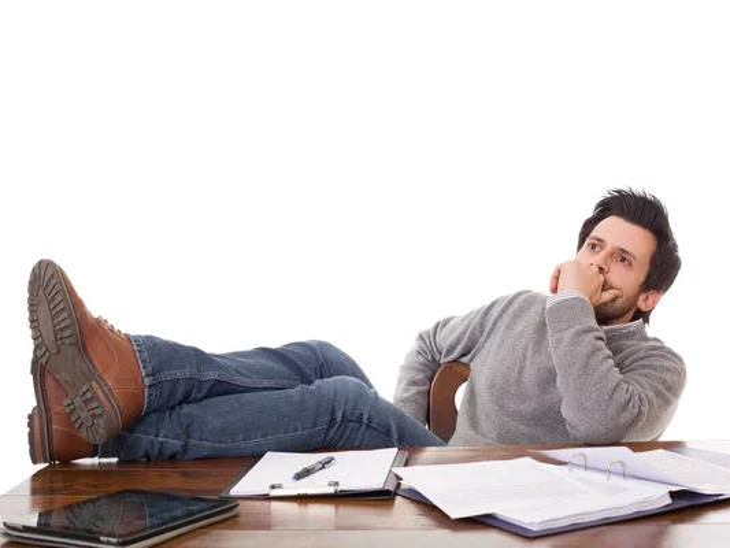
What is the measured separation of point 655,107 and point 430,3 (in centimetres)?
99

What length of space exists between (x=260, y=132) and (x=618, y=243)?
1.71 meters

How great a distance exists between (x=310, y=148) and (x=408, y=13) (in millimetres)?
678

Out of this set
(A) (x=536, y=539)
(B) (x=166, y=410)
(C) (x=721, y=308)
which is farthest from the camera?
(C) (x=721, y=308)

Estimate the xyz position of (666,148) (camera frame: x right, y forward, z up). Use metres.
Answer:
(1.18, 3.33, 0.49)

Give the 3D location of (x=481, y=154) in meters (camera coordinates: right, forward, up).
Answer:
(0.47, 3.42, 0.48)

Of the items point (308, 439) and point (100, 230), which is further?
point (100, 230)

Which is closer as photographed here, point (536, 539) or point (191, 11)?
point (536, 539)

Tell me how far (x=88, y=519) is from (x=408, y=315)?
2.34 metres

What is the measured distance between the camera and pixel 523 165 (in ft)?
11.1

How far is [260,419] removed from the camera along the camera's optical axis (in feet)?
5.40

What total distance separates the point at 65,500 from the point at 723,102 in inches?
116

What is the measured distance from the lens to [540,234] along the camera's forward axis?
333cm

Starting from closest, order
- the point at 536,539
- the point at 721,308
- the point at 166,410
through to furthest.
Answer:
the point at 536,539
the point at 166,410
the point at 721,308

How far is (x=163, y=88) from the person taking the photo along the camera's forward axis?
3366 millimetres

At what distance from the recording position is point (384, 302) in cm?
337

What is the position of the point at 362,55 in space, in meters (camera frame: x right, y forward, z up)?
(-0.01, 3.45, 0.89)

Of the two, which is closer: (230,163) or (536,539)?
(536,539)

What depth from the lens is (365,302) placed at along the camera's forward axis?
3.37 meters

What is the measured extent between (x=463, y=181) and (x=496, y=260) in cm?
35

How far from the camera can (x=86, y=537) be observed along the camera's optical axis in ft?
3.32

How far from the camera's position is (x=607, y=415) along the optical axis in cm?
177

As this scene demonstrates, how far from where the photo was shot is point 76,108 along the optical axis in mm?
3313
